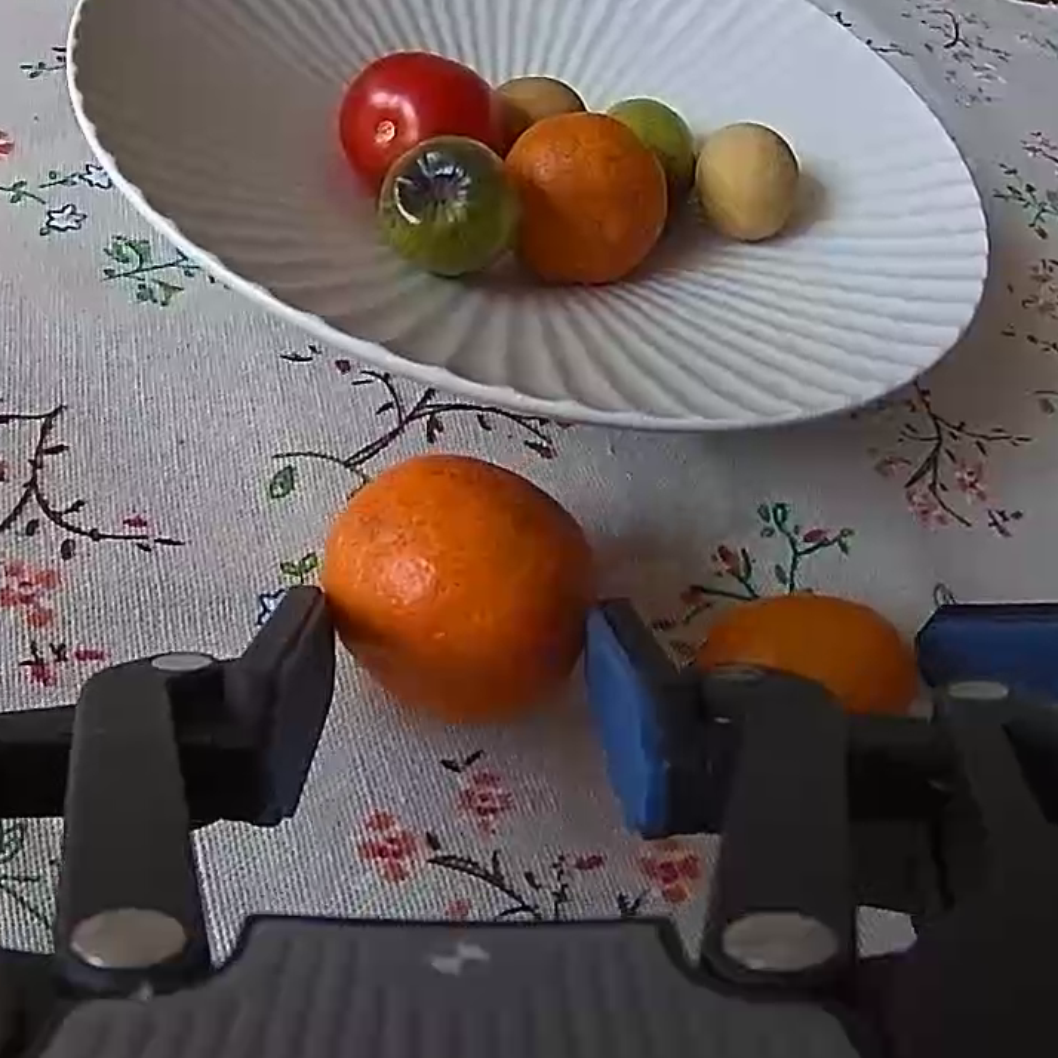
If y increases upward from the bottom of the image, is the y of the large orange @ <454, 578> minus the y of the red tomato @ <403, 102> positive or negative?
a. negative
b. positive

a.

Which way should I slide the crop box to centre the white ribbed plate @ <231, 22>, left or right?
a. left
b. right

a.

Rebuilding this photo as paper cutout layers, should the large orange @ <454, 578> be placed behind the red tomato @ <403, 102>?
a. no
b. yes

a.

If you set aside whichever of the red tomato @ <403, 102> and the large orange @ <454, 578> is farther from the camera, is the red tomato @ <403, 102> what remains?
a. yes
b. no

b.

